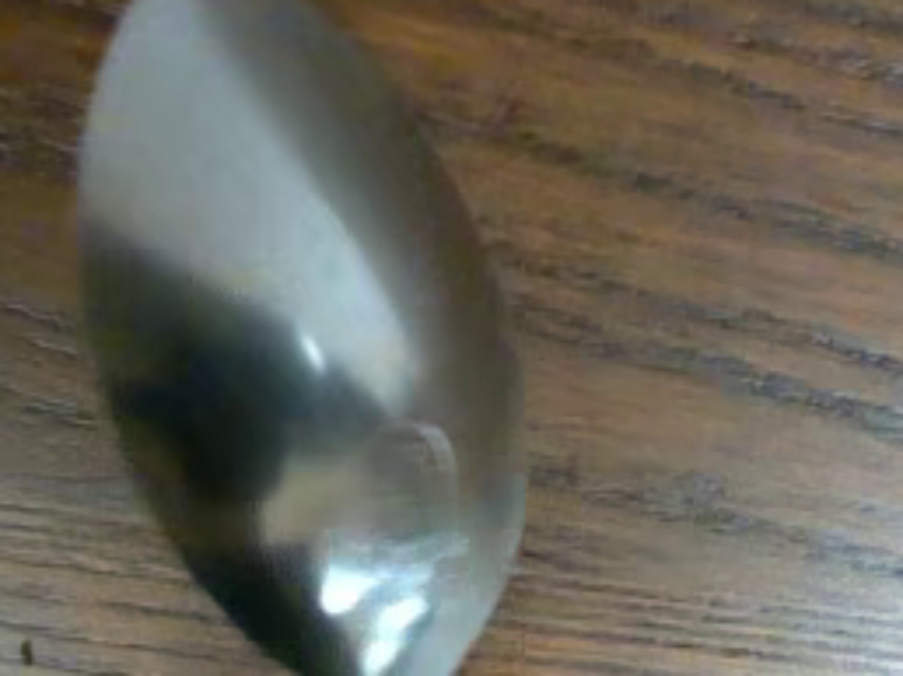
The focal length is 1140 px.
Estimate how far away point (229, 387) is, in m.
0.072
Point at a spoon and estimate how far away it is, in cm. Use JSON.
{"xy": [292, 295], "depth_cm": 7.0}
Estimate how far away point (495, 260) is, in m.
0.073
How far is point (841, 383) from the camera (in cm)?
7.7
